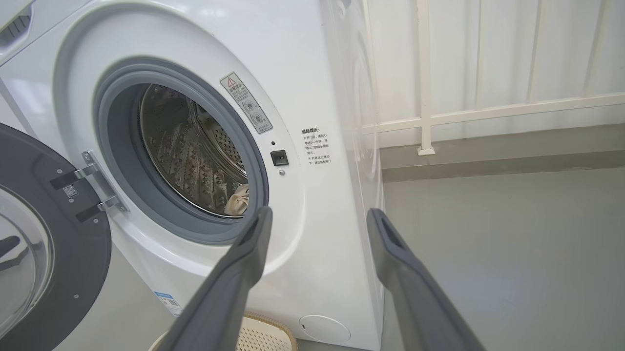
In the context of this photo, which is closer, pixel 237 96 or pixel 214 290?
pixel 214 290

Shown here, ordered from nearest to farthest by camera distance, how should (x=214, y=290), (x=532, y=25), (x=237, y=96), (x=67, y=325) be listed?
(x=214, y=290)
(x=237, y=96)
(x=67, y=325)
(x=532, y=25)

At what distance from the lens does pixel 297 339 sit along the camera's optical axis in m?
0.512

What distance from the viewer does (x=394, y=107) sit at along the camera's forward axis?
0.898m

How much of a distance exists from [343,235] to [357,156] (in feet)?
0.350

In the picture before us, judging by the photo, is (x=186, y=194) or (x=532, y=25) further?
(x=532, y=25)

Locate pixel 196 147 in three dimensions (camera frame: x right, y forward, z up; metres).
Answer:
(-0.331, 0.671, 0.077)

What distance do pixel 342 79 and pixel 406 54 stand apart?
0.688 m

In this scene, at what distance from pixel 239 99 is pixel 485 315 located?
58.9cm

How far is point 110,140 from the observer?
40.4cm

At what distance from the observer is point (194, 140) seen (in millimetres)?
670

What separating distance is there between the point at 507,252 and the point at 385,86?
62.5cm

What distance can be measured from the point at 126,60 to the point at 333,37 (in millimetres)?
278

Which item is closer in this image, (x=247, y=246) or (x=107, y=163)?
(x=247, y=246)

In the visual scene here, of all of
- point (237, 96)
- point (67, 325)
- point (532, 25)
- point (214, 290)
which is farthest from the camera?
point (532, 25)

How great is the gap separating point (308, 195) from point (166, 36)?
25.1cm

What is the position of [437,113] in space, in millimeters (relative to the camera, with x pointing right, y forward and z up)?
(455, 883, 228)

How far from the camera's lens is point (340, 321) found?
42.2 cm

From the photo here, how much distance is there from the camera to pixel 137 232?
0.507m

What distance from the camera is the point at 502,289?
1.625 ft

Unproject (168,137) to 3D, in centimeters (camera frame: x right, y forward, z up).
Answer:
(-36.5, 59.6, 9.4)

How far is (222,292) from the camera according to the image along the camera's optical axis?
6.4cm

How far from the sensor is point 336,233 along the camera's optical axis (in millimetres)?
321
